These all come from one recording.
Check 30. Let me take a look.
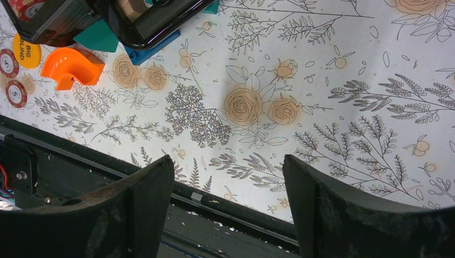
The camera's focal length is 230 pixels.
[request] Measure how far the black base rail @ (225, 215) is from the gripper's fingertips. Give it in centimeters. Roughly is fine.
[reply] 15
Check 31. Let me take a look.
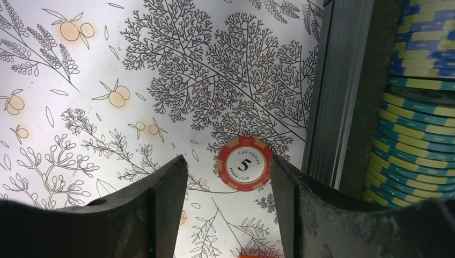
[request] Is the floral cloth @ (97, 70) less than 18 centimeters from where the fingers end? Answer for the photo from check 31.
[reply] Yep.
